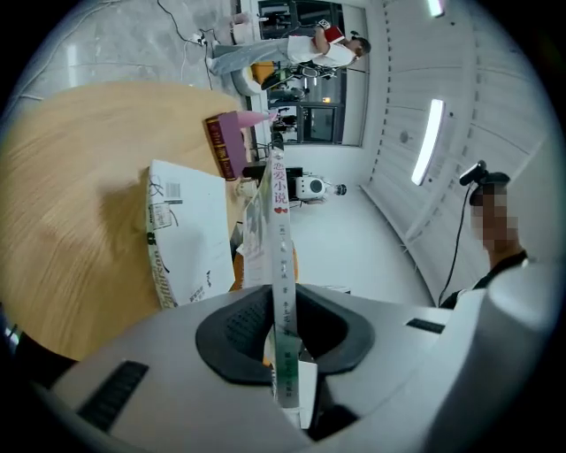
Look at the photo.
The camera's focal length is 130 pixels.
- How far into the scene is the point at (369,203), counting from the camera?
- 281.5 cm.
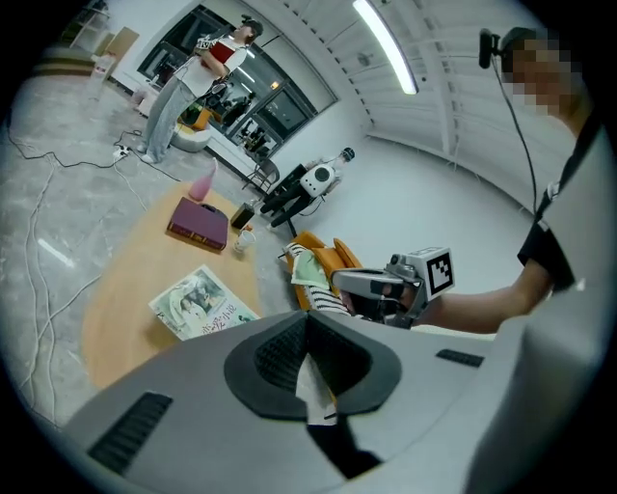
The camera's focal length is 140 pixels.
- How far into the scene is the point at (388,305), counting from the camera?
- 19.6 cm.
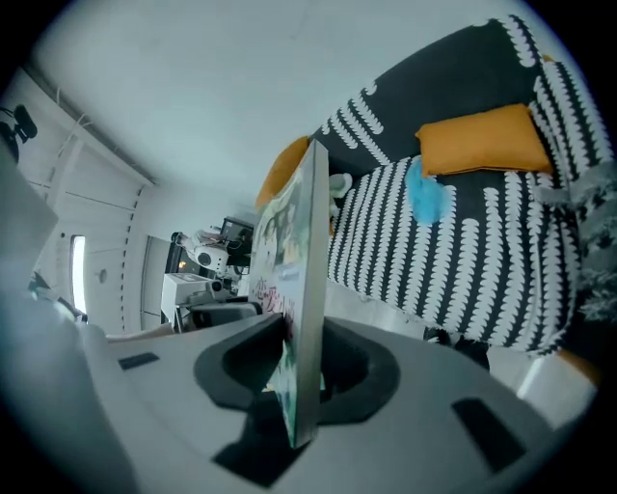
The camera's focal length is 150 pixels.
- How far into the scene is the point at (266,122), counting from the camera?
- 61.0 cm.
